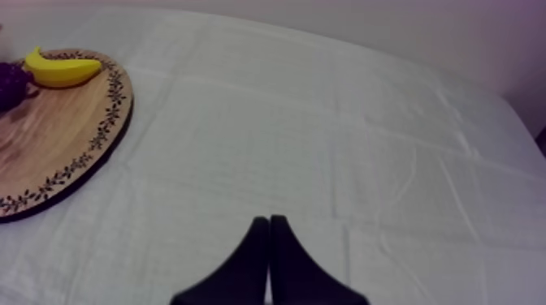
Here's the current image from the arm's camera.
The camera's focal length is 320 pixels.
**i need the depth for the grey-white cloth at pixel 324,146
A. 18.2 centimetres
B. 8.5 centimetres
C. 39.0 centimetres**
C

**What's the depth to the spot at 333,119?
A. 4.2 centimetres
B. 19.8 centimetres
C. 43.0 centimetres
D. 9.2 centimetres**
C

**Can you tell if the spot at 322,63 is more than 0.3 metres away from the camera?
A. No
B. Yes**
B

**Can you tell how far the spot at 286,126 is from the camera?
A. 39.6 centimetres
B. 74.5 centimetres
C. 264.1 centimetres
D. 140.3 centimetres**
A

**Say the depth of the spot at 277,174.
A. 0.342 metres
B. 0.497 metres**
A

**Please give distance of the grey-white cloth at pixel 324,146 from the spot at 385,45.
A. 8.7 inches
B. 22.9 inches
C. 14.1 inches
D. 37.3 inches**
C

